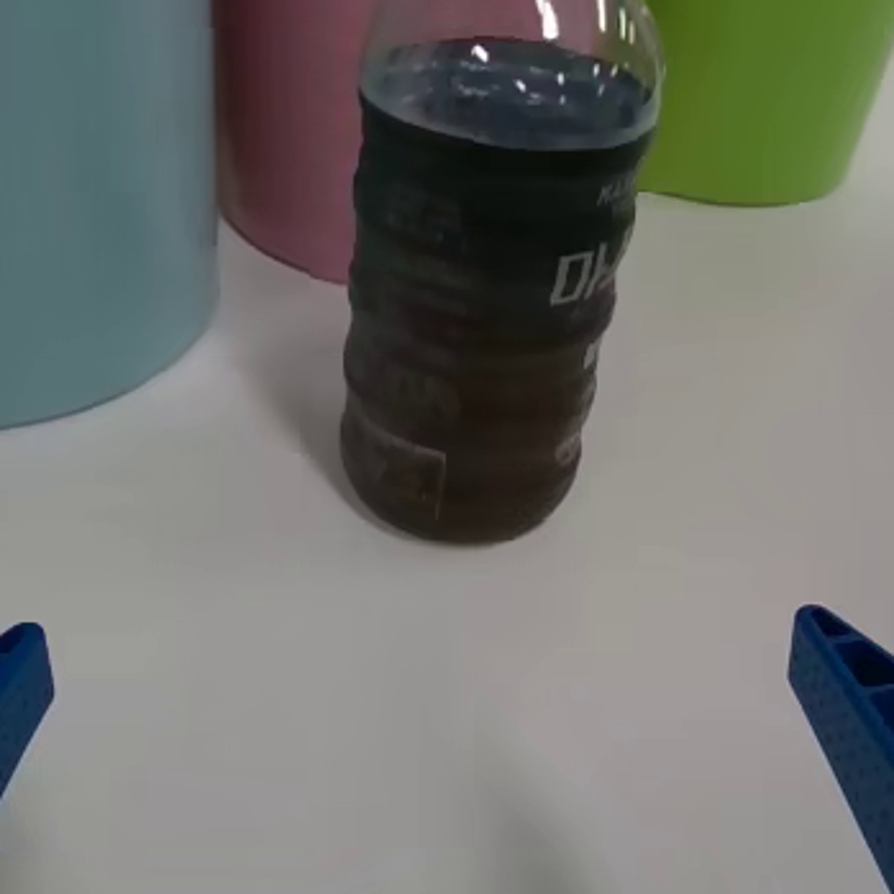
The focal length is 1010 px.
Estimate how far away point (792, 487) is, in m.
0.306
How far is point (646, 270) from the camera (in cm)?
41.0
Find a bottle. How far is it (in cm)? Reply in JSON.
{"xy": [508, 108], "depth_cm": 20.5}
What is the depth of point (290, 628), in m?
0.252
